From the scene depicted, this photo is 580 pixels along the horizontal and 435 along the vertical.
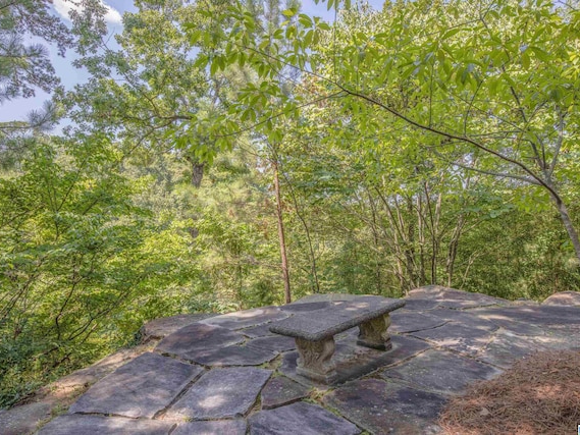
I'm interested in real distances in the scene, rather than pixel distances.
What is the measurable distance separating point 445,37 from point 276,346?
7.98 feet

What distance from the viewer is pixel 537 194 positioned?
2.05 metres

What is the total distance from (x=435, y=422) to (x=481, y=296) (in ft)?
10.7

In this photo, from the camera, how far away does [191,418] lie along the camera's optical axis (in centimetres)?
166

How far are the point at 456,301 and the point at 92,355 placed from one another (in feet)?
16.3

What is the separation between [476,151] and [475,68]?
1.78m

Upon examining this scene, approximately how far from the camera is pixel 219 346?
2646 millimetres

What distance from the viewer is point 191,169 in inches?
398

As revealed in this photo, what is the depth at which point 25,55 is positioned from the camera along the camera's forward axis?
4.01 m

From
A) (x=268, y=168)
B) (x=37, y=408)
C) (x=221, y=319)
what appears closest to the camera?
(x=37, y=408)

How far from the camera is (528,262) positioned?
793cm

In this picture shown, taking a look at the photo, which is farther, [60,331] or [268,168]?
[268,168]

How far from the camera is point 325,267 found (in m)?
8.40

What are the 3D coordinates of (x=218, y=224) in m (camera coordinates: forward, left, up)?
(7.17, 1.67, -0.17)

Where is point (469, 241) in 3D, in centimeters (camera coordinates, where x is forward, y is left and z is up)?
(808, -453, -62)

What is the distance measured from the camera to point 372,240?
300 inches

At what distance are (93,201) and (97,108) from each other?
2.47 meters

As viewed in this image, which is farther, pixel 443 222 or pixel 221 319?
pixel 443 222

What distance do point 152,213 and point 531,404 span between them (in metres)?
4.73

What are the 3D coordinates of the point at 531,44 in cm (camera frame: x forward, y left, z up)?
(143, -107, 77)

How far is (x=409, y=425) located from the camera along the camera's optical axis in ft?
5.29

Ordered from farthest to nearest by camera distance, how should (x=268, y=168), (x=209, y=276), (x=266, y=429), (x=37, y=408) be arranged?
(x=209, y=276) > (x=268, y=168) > (x=37, y=408) > (x=266, y=429)

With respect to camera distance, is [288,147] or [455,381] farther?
[288,147]
